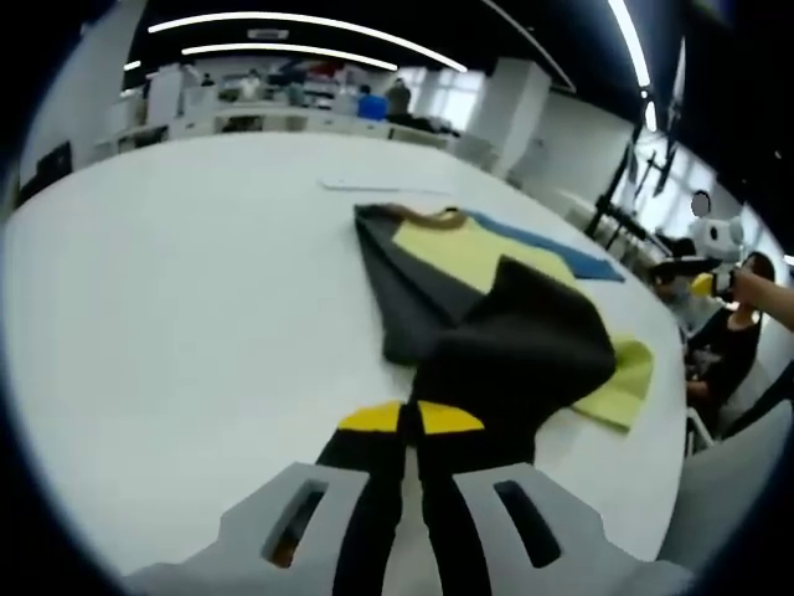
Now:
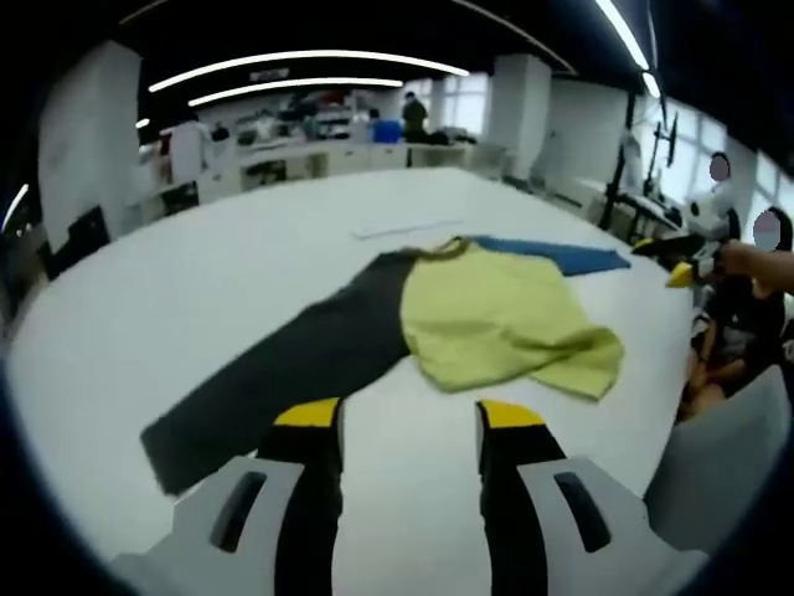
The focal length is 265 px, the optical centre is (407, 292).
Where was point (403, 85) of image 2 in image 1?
[398, 69]
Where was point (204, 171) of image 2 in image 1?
[178, 118]
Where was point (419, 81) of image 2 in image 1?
[415, 69]
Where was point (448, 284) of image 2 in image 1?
[444, 258]
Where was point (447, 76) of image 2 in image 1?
[444, 69]
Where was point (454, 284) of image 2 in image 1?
[452, 259]
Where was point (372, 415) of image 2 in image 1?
hidden
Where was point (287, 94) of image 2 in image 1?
[280, 58]
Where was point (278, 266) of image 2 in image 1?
[219, 206]
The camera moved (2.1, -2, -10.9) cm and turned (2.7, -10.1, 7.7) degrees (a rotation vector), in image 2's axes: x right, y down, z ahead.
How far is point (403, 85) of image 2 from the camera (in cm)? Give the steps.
In image 1: (398, 69)
Lens distortion: too large to triangulate
Depth ~ 515.0 cm
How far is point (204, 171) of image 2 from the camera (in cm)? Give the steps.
In image 1: (178, 118)
Lens distortion: too large to triangulate
Depth ~ 148.0 cm
